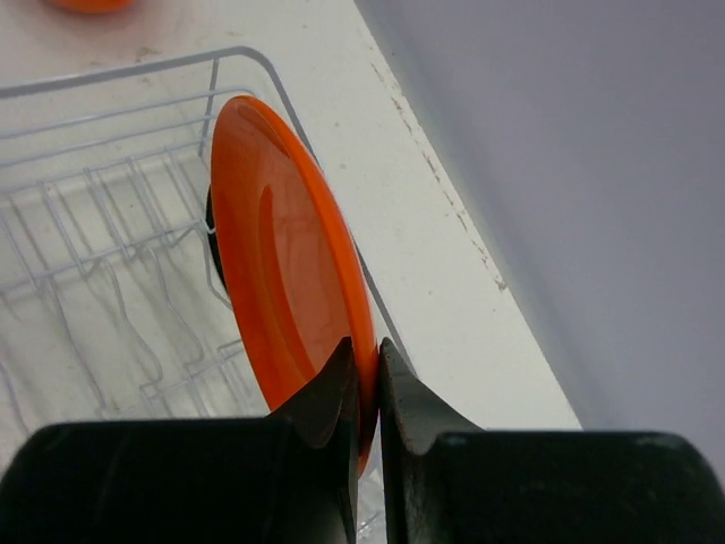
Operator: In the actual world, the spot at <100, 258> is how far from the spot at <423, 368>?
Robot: Somewhere around 30.1 centimetres.
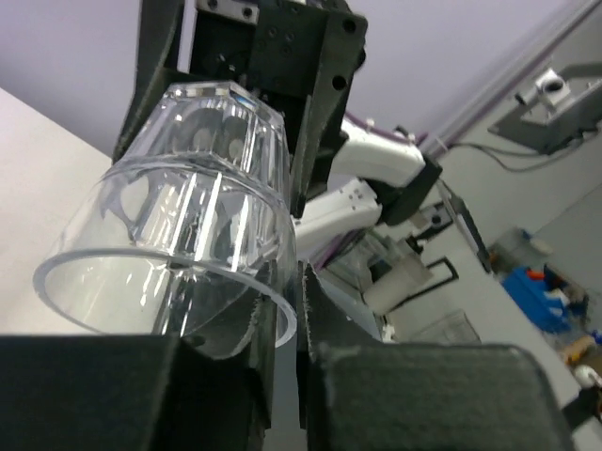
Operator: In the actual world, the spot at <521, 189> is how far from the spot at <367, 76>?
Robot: Somewhere around 192.9 centimetres.
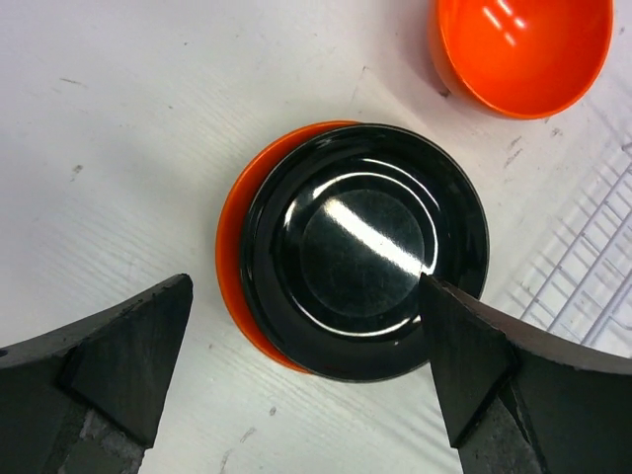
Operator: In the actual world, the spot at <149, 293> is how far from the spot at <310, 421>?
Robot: Somewhere around 18.2 centimetres.
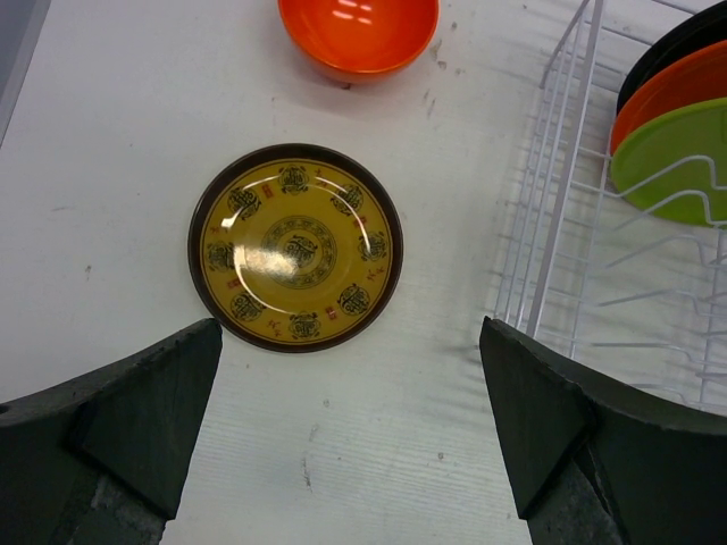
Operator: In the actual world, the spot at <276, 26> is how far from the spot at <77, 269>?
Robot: Somewhere around 23.9 centimetres.
